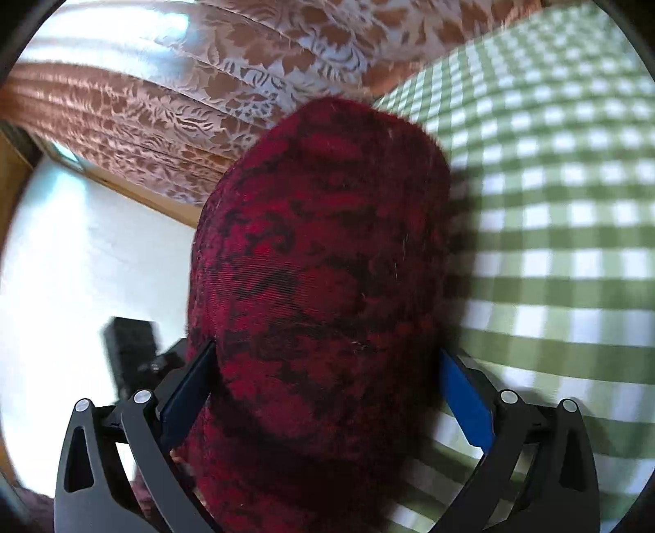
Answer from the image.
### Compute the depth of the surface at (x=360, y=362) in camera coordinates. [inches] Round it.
about 3 in

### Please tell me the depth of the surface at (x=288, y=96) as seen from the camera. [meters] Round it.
about 0.40 m

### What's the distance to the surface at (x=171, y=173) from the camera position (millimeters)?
about 763 mm

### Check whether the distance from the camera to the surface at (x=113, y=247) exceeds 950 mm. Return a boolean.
true

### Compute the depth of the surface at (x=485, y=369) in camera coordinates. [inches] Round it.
about 4 in

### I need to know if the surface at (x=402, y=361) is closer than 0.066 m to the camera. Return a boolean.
false

